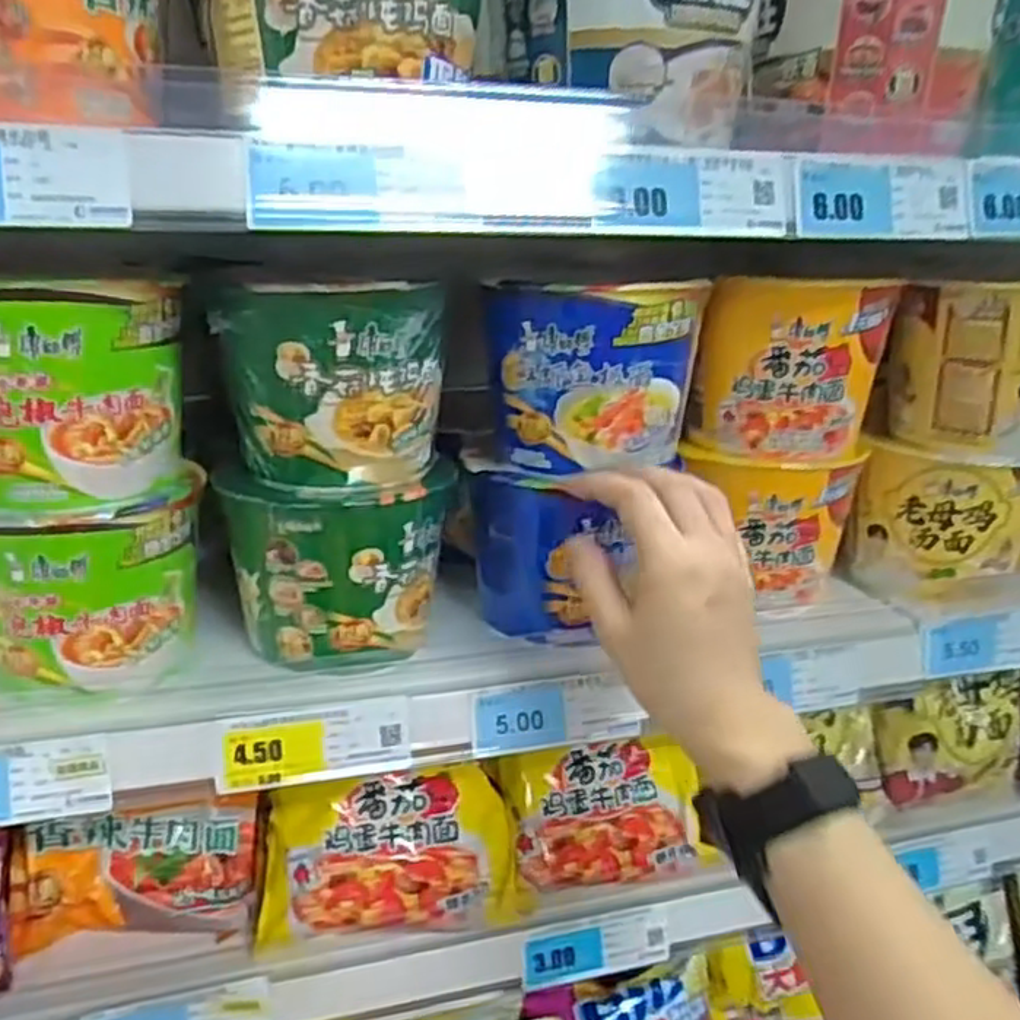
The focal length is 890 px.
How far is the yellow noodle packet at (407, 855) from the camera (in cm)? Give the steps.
Opposite edges: (260, 873), (515, 839)
Actual size ≈ 15.9 cm
Size in pixels = sqrt((515 - 260)^2 + (873 - 839)^2) = 257 px
Distance = focal length * actual size / size in pixels = 890 * 15.9 / 257 = 55.1 cm
